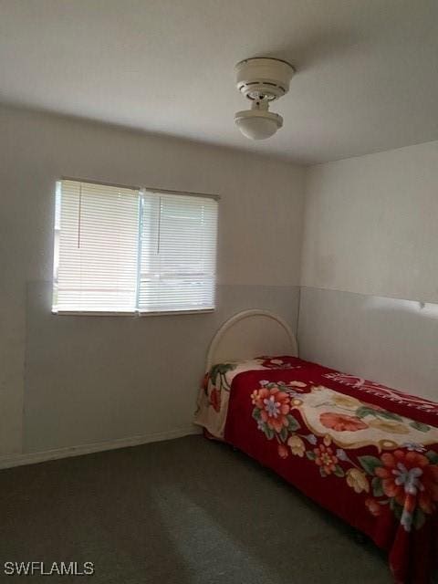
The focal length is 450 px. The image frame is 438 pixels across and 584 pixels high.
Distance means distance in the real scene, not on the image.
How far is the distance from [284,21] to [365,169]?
2.09m

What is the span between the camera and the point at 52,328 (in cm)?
303

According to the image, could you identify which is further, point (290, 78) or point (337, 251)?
point (337, 251)

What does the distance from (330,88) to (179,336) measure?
204cm

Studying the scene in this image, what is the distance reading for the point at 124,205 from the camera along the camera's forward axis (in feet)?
10.5

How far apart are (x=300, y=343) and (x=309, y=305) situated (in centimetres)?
36

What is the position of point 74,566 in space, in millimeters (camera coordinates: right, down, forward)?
(-662, 1255, 2082)

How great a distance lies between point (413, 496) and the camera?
2.05 metres

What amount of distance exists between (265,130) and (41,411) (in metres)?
2.29

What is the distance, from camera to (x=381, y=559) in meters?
2.26

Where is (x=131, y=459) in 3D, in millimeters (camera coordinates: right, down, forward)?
(-609, 1171, 3180)

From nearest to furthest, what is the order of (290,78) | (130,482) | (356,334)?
(290,78) < (130,482) < (356,334)

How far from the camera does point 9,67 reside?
2129mm

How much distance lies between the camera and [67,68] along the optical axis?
2.11 metres

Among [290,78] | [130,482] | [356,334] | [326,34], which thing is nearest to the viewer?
[326,34]

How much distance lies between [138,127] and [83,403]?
194 centimetres

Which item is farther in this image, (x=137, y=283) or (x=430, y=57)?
(x=137, y=283)

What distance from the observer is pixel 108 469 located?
3.01 metres

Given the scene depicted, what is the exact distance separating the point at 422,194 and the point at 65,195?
2.40m

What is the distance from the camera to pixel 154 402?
346 centimetres

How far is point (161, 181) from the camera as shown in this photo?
3332 mm

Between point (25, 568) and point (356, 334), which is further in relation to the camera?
point (356, 334)

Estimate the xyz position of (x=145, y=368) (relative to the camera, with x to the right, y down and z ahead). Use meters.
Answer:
(-0.55, 0.57, 3.39)
